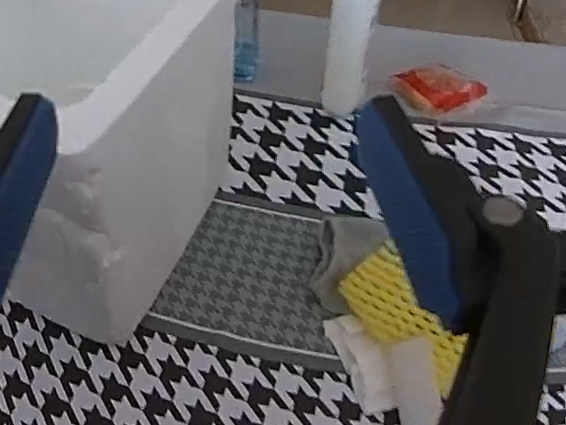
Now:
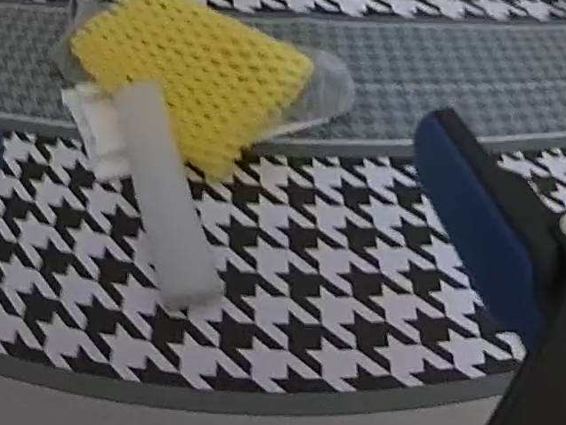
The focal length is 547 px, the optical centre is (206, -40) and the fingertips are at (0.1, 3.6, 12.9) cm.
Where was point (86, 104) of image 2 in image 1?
[351, 341]
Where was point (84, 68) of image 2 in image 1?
[350, 307]
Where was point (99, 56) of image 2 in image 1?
[370, 304]
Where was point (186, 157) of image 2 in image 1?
[442, 395]
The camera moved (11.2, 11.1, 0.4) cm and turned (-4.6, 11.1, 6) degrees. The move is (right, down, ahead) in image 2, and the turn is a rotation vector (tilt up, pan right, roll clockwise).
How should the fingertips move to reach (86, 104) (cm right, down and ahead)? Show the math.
Same point in image 1: (351, 341)
Lens distortion: too large to triangulate
Estimated depth ≈ 26.7 cm
Right of the camera ≈ -6.1 cm
Down from the camera ≈ 7.3 cm
From the fingertips = (right, down, depth) - fingertips = (-6.1, 7.3, 26.7) - (0.1, 3.6, 12.9) = (-6.2, 3.7, 13.8) cm
If I closed now, would that point be between the fingertips? no
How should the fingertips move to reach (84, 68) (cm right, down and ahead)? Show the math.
Same point in image 1: (350, 307)
Lens distortion: too large to triangulate
Estimated depth ≈ 29.3 cm
Right of the camera ≈ -6.8 cm
Down from the camera ≈ 5.9 cm
From the fingertips = (right, down, depth) - fingertips = (-6.8, 5.9, 29.3) - (0.1, 3.6, 12.9) = (-6.9, 2.3, 16.4) cm
If I closed now, would that point be between the fingertips? no
